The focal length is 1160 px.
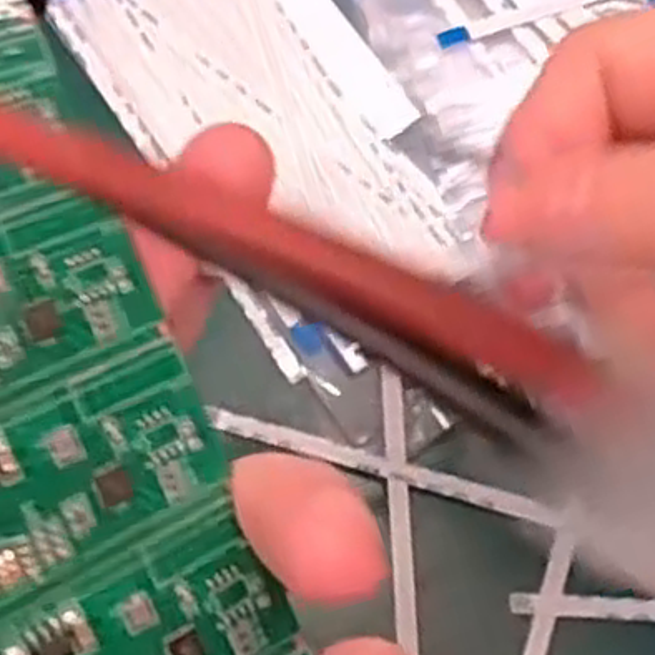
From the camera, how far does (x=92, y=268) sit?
14.6 cm

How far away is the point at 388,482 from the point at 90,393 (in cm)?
11.6

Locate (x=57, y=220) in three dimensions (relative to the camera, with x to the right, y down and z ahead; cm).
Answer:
(-3.4, -1.3, 14.4)

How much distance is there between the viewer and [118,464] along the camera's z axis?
0.14 m

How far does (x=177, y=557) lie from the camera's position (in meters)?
0.15

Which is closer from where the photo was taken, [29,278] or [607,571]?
[29,278]

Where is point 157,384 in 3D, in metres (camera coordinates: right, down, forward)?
(-0.022, 0.007, 0.149)

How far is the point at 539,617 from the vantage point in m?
0.24

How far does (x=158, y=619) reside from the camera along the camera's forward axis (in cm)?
14.3

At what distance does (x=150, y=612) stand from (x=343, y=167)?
15.0 centimetres

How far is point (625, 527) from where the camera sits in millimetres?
247

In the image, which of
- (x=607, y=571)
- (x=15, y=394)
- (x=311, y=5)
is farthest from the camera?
(x=311, y=5)

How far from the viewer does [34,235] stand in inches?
5.60

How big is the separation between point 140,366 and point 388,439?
11.2 centimetres

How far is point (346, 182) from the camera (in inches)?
10.66

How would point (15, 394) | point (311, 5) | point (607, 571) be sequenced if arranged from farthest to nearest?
point (311, 5)
point (607, 571)
point (15, 394)

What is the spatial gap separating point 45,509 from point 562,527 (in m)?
0.14

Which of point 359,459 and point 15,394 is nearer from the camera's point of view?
point 15,394

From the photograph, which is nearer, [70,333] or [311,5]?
[70,333]

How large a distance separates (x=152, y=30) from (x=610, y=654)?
0.18m

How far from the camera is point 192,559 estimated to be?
0.15 meters

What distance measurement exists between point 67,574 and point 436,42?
179mm

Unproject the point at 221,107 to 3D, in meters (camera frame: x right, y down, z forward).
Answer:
(-0.026, -0.053, 0.277)
